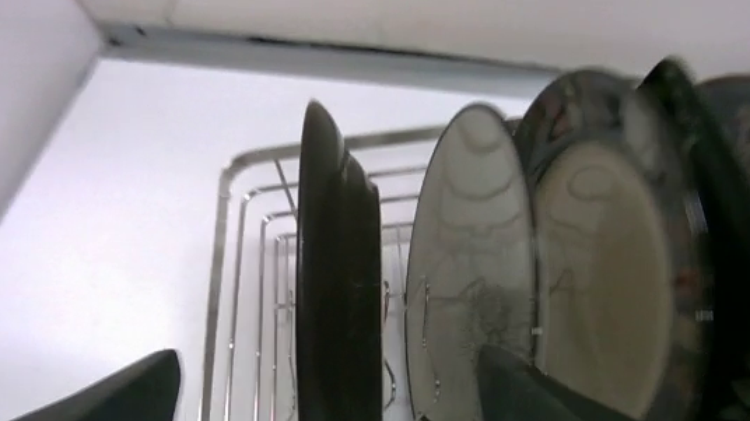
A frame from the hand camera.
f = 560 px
Checking alignment with the cream-centred plate located at x=610, y=288: does the arm go left or right?
[1] right
[2] left

[1] right

How much does the wrist need to advance for the fingertips to be even with the cream-centred plate located at x=610, y=288?
[1] 8.6 centimeters
[2] 17.3 centimeters

[1] 8.6 centimeters

